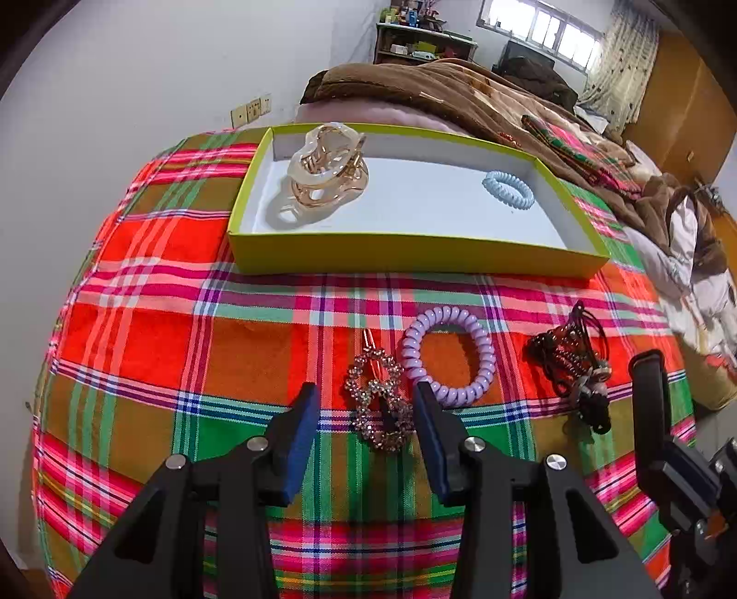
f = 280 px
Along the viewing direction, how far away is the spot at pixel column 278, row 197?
~0.19 meters
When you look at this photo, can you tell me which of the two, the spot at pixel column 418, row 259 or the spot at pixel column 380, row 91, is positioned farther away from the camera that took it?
The spot at pixel column 380, row 91
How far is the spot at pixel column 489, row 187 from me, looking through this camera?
~0.23 meters
